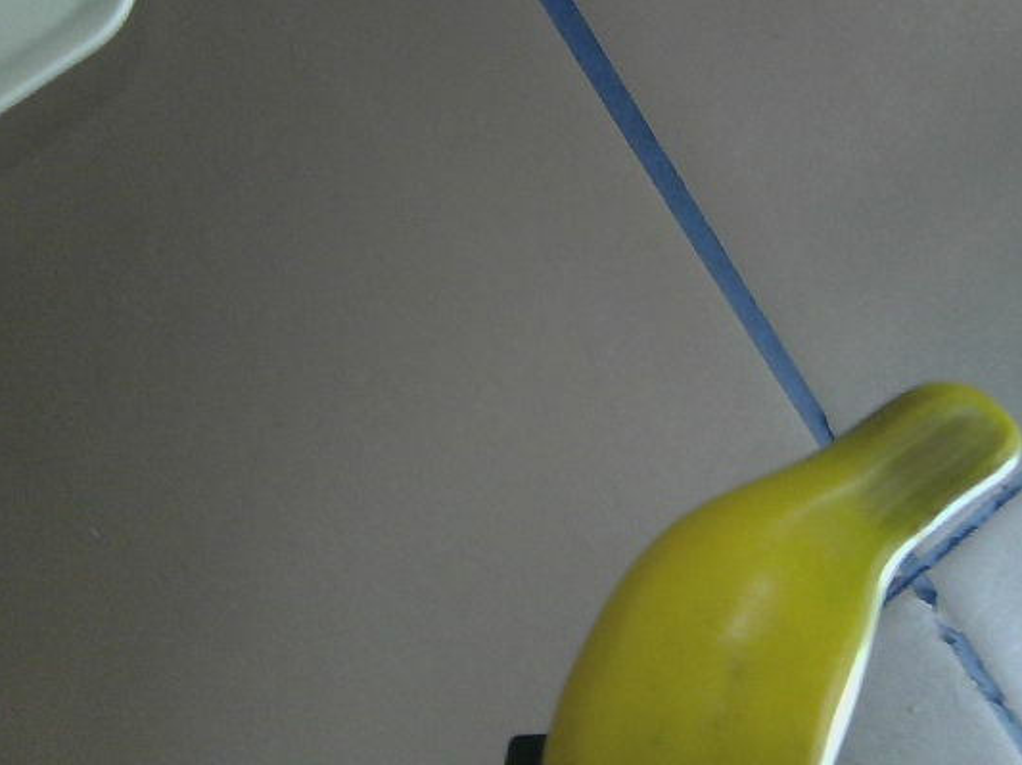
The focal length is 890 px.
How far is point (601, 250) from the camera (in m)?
0.343
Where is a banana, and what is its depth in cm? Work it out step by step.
Pixel: (723, 654)
Endpoints: (673, 523), (869, 643)
Apparent size = sqrt((869 - 673)**2 + (643 - 523)**2) = 230 px
Physical size ~ 3.9 cm
Depth = focal length * physical size / apparent size = 890 * 3.9 / 230 = 15.1 cm
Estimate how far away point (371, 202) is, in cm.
31.0
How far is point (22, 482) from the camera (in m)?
0.301
